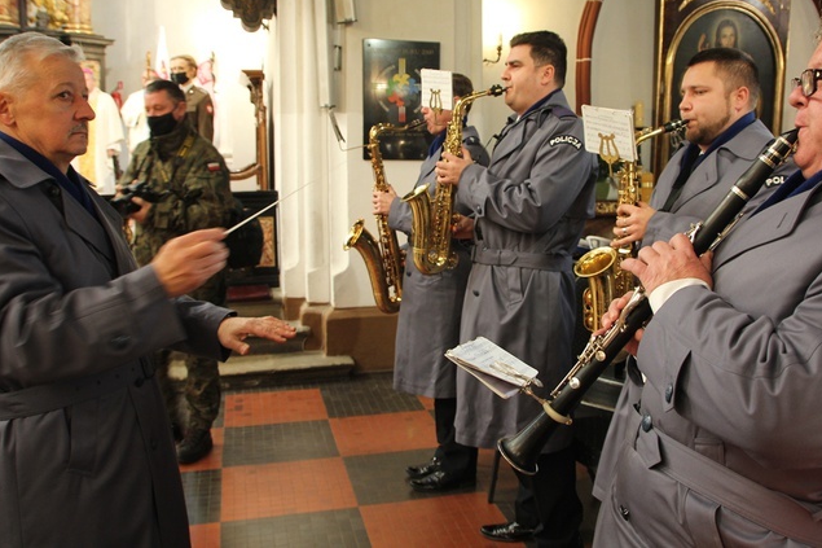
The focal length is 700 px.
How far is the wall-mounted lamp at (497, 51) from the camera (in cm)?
606.2
